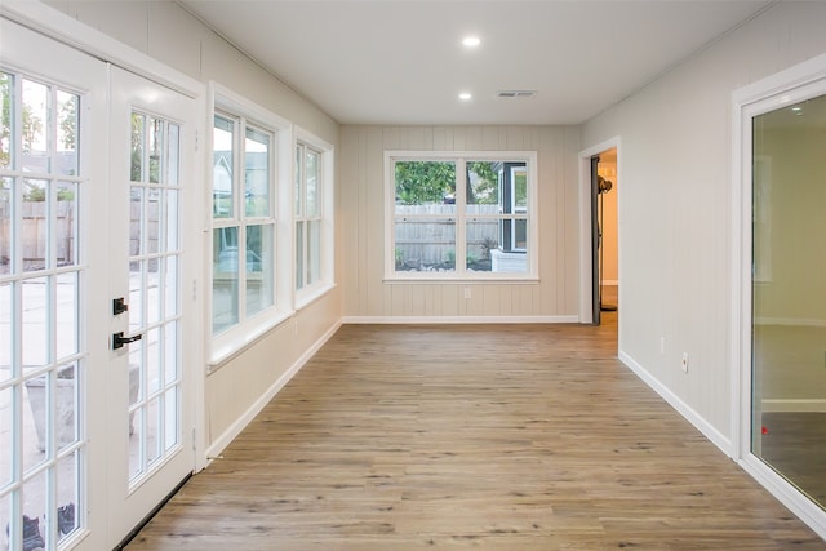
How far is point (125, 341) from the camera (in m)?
2.242
